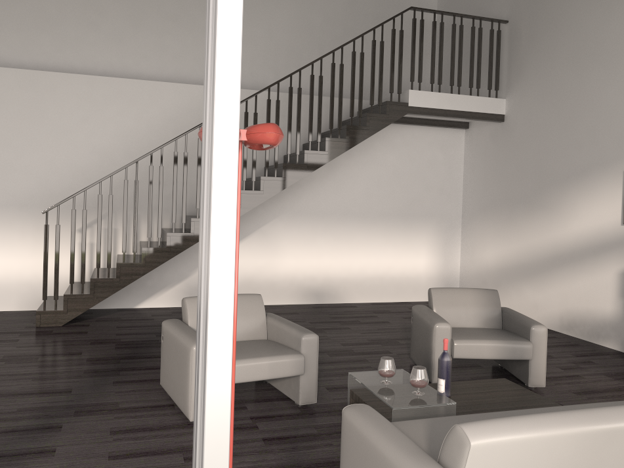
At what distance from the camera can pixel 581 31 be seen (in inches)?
265

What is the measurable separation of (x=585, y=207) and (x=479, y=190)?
2124 millimetres

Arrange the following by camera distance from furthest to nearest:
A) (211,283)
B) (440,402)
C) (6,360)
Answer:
(6,360) > (440,402) > (211,283)

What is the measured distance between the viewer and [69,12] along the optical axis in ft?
26.6

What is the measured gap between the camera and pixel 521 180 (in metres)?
7.75

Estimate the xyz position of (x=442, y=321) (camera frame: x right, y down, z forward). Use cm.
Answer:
(106, 71, 477)

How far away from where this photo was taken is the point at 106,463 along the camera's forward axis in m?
3.24

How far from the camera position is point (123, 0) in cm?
832

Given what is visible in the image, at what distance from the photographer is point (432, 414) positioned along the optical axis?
3351 mm

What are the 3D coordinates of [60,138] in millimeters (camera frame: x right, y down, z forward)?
(-3181, -1201, 7276)

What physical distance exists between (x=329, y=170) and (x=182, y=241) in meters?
2.56

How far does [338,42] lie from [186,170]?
3.98 m

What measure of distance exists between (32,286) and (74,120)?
2.15 meters

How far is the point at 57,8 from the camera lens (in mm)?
8068

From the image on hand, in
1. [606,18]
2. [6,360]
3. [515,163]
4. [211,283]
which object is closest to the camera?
[211,283]

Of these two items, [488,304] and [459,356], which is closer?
[459,356]

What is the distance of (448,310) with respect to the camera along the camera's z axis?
5.34m

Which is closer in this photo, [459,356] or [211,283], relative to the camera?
[211,283]

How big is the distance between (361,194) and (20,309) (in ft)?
15.8

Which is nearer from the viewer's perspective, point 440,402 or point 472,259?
point 440,402

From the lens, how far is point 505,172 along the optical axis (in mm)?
8089

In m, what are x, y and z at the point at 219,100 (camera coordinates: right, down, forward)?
(-0.19, -0.28, 1.21)

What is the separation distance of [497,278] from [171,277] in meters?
4.52
